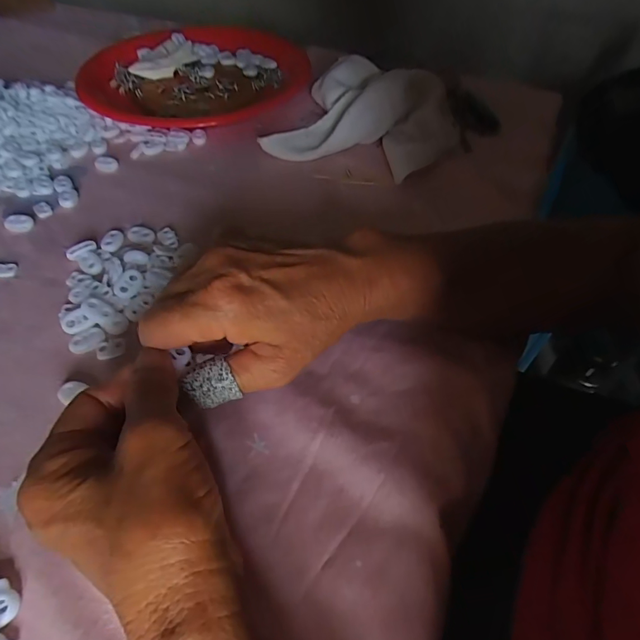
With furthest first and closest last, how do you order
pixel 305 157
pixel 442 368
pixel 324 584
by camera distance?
pixel 305 157, pixel 442 368, pixel 324 584

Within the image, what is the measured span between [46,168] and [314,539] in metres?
0.398

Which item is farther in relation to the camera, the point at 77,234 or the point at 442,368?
the point at 77,234

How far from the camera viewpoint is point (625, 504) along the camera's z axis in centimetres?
19.8

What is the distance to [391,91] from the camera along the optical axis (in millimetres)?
413

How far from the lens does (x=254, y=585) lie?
0.207 metres

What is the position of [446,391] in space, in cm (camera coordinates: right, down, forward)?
(7.7, 4.3, 26.9)

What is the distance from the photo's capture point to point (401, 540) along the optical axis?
21.9cm

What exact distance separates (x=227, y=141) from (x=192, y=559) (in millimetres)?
403

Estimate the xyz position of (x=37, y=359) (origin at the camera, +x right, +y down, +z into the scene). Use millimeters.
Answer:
(-182, 25, 287)

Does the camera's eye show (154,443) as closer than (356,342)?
Yes

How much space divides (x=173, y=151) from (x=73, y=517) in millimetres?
369

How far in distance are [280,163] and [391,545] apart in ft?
1.129

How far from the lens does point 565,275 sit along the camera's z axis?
278 mm

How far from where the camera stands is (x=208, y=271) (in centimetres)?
21.7

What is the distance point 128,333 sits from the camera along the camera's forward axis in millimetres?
300

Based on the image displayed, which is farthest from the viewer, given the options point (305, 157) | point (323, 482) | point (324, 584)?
point (305, 157)

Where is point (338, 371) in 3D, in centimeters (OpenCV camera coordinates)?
(1.2, 3.3, 28.3)

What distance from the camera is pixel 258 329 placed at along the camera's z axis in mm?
222

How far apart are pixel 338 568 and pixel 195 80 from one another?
21.76 inches

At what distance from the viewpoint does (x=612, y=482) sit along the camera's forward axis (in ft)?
0.715

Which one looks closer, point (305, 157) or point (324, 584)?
point (324, 584)

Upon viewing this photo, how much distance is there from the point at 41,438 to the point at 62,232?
0.609 feet
